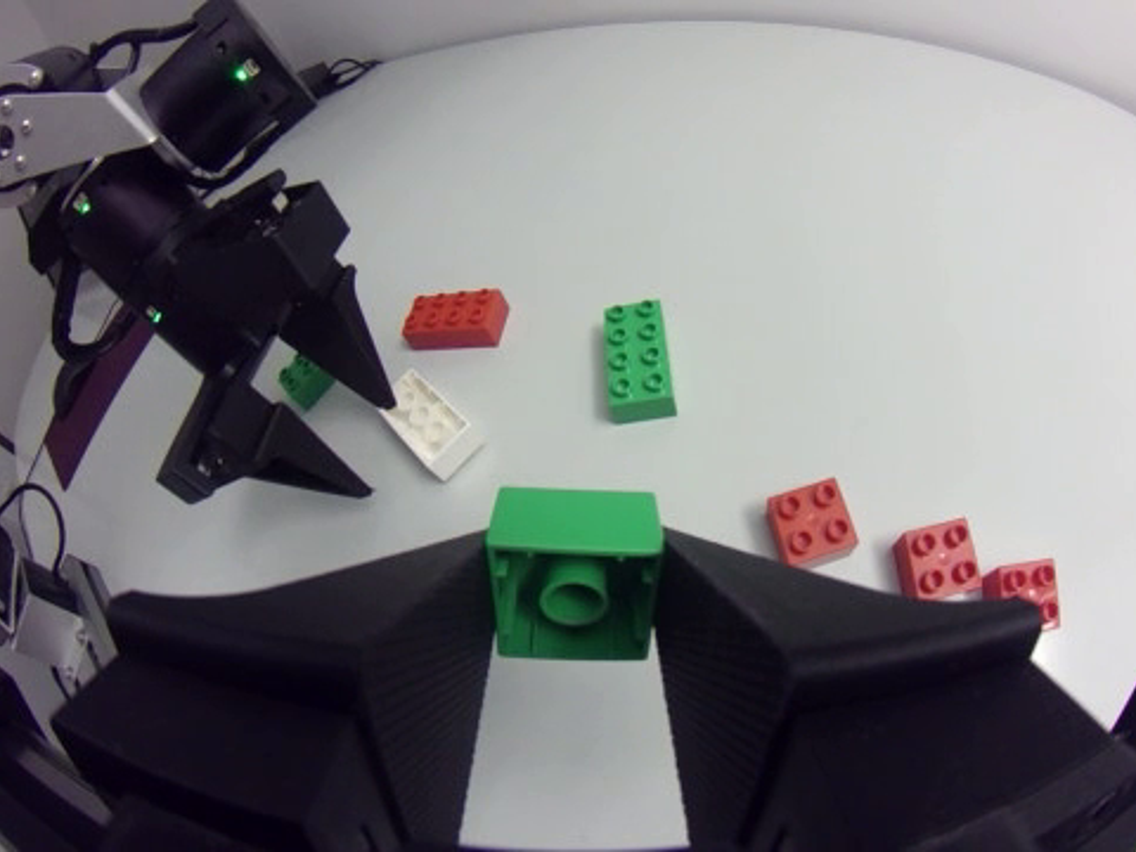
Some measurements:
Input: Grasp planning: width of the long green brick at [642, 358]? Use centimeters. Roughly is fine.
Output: My estimate is 3 cm.
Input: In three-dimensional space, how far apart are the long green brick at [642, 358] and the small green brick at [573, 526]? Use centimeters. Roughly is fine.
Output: Approximately 18 cm.
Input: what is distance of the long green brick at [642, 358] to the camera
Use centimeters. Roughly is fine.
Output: It's roughly 27 cm from the lens.
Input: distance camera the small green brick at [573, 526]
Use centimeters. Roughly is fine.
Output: The small green brick at [573, 526] sits about 10 cm away.
